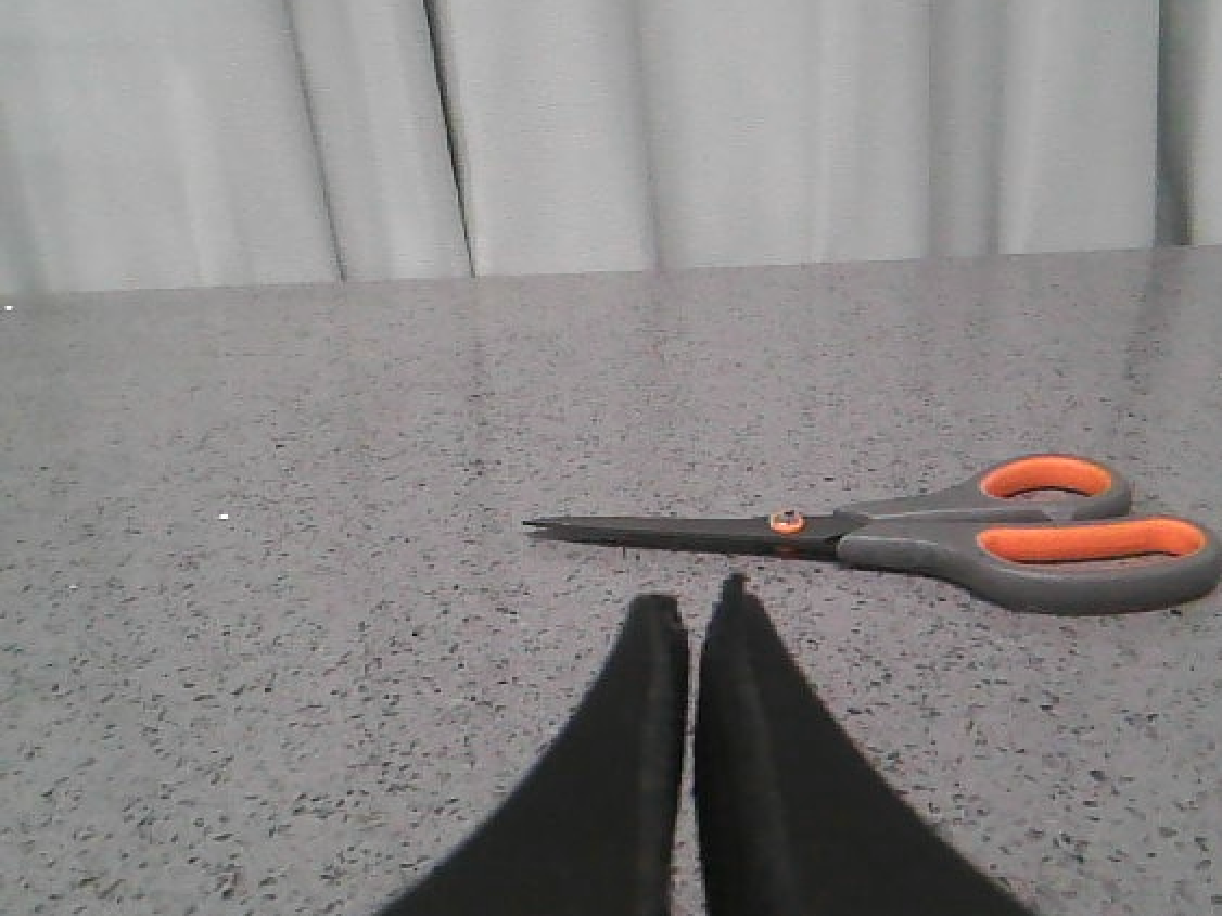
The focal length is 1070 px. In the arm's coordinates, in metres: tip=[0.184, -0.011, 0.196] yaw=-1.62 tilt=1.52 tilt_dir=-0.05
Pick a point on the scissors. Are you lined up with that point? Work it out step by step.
Scissors: at (912, 535)
Where the gripper would land if it went straight down: below the picture
Offset right in the picture ≈ 0.066 m
Offset up in the picture ≈ 0.169 m
Picture right, in the arm's axes = (cos(yaw), sin(yaw)) = (cos(-1.62), sin(-1.62)) = (-0.049, -0.999)
Picture up, in the arm's axes = (-sin(yaw), cos(yaw)) = (0.999, -0.049)
Move = offset right × picture right + offset up × picture up = 0.066 × (-0.049, -0.999) + 0.169 × (0.999, -0.049) = (0.166, -0.074) m
Goal = tip + move = (0.184, -0.011) + (0.166, -0.074) = (0.350, -0.085) m
Distance to move = √(0.166² + (-0.074)²) = 0.182 m
Lined up (within 0.02 m)? 0.182 ≥ 0.02, so no
